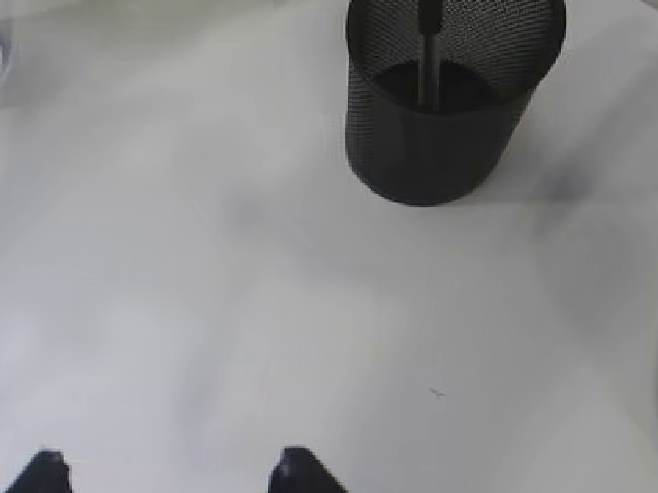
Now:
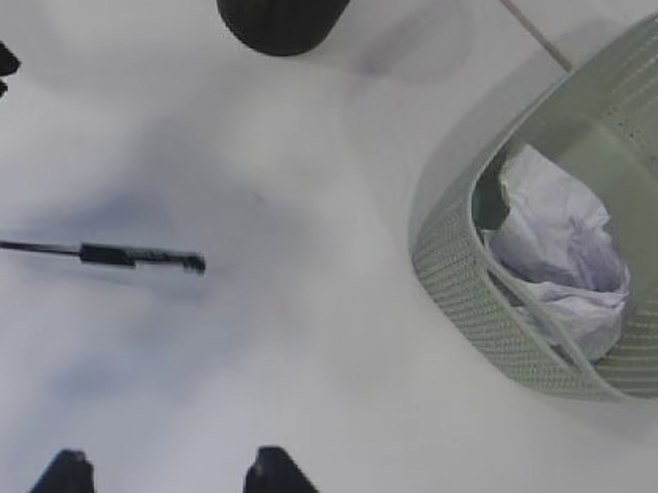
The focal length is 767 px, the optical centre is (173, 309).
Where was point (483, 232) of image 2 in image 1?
out of view
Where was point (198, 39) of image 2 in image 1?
[330, 206]
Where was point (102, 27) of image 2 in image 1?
[218, 217]
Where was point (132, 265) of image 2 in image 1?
out of view
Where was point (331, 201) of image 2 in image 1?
[535, 380]
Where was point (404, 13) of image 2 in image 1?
[603, 108]
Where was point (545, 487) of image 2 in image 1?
out of view
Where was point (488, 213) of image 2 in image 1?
out of view
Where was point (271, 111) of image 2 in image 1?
[435, 276]
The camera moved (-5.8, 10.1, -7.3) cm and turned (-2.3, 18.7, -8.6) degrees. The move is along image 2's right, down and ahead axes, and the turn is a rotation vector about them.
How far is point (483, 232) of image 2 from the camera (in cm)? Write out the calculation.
Match in image 1: out of view, so can't triangulate
Estimated depth ~ 44.3 cm
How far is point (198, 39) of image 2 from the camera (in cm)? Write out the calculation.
Match in image 1: (330, 206)
Lens distortion: small
With the camera's turn undone = (330, 206) rotated by (2.3, -18.7, 8.6) degrees = (94, 182)
Disparity in y = 182 - 39 = 143 px
Pixels from centre = 182 - 309 = -127 px
Depth = (focal length * move down - pixels from centre * move ahead) / disparity = (767 * 10.1 - (-127) * (-7.3)) / 143 = (7746.7 - 927.1) / 143 = 6819.6 / 143 = 47.7 cm
